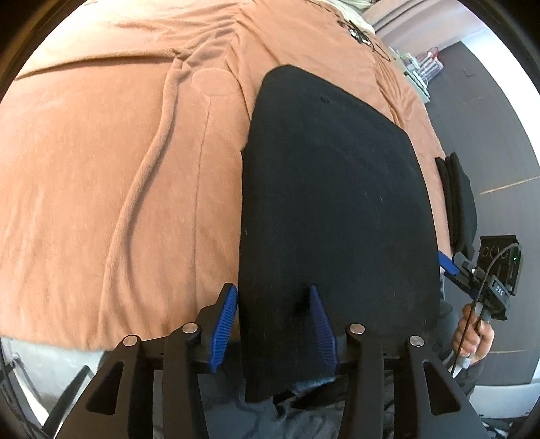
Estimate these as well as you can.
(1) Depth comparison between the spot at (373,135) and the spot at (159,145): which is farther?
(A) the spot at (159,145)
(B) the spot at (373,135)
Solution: (B)
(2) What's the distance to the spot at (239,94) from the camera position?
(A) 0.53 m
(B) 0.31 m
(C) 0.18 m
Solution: (C)
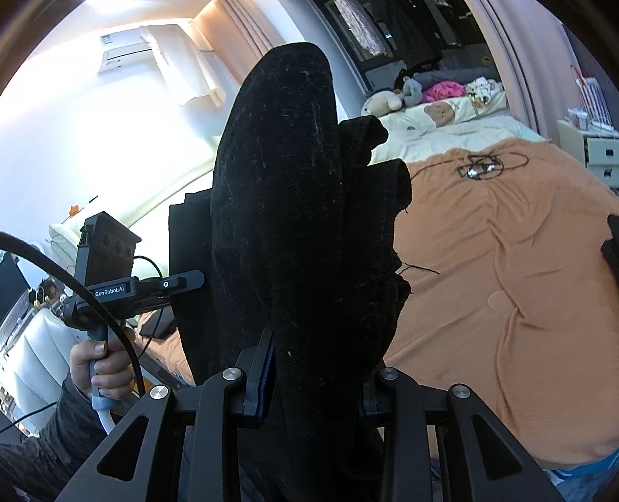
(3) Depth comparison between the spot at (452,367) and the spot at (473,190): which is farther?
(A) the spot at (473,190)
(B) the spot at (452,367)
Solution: (A)
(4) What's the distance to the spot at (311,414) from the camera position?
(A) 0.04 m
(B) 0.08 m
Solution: (B)
